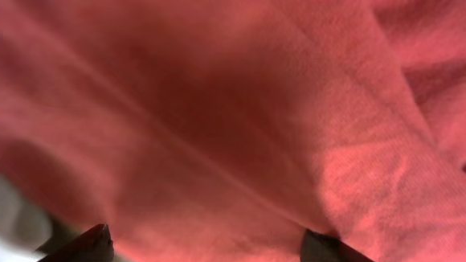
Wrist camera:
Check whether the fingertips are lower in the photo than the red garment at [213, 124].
Yes.
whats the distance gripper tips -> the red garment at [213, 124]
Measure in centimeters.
I'd put it at 4.2 cm.
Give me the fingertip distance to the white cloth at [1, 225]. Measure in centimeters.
The fingertips are 7.1 cm from the white cloth.
